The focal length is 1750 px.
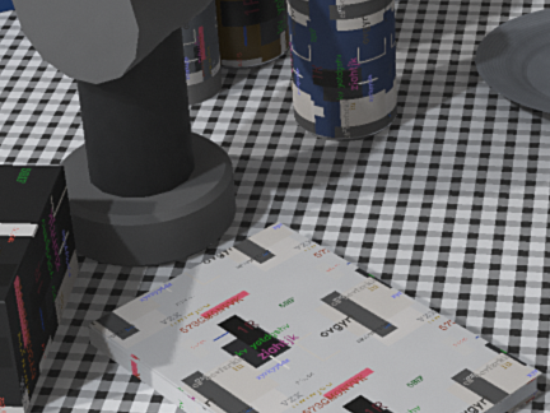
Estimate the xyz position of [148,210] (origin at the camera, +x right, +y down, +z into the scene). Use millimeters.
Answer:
(-71, 2, 978)

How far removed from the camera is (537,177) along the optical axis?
1.049 meters

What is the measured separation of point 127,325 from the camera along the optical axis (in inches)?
36.43

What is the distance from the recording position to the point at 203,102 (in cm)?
114.9

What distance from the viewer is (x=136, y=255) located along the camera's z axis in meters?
0.985

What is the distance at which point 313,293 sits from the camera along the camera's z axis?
3.084ft

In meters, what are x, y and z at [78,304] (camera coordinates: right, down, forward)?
(-0.109, 0.054, 0.967)

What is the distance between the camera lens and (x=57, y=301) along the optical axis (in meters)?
0.947

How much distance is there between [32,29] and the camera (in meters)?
0.940

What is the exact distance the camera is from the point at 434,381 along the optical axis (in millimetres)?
871
